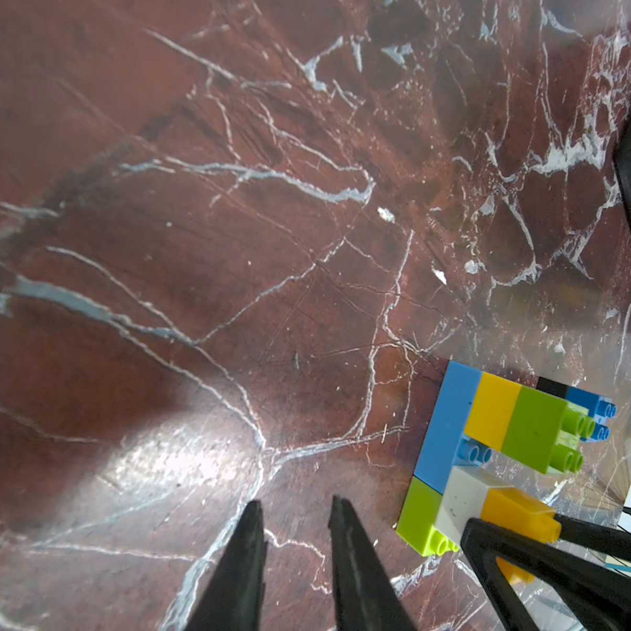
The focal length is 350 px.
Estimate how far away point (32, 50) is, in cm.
7.9
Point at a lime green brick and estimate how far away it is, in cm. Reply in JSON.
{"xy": [415, 527], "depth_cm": 19.0}
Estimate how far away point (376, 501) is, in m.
0.18
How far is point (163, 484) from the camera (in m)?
0.12
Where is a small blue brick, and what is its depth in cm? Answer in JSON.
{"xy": [461, 382], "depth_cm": 18.9}
